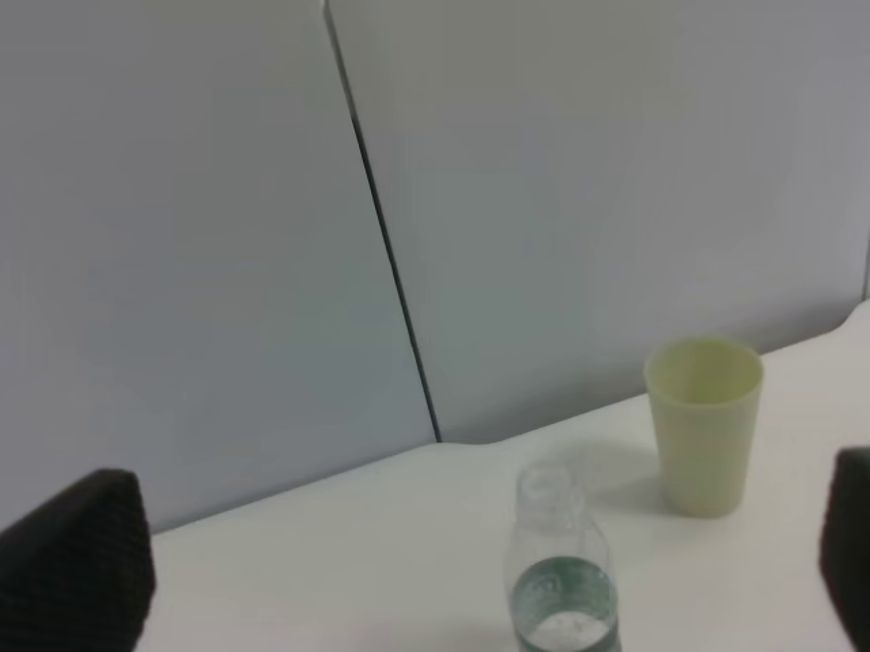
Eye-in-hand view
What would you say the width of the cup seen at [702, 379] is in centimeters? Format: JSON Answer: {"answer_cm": 5.4}
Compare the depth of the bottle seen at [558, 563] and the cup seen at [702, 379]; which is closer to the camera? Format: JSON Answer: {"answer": "bottle"}
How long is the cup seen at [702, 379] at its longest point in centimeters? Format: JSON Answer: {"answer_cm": 10.8}
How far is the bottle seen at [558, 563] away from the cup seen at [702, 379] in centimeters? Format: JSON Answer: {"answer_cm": 18.7}
